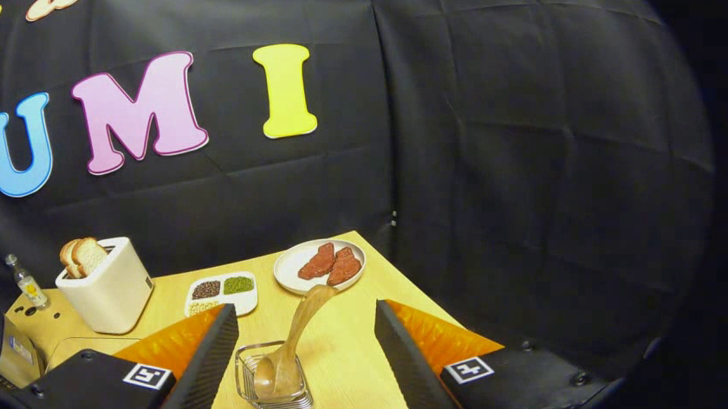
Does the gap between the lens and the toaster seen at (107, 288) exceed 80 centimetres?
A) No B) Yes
A

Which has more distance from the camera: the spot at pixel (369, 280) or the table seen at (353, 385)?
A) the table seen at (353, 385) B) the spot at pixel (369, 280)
B

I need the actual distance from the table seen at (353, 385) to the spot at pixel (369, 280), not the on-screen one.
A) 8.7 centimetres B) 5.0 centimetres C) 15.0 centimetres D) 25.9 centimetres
D

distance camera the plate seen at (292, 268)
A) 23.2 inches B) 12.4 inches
A

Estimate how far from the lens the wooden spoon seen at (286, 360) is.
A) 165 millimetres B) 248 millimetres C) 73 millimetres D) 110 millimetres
B

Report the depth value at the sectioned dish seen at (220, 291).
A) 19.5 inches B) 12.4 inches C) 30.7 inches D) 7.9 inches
A

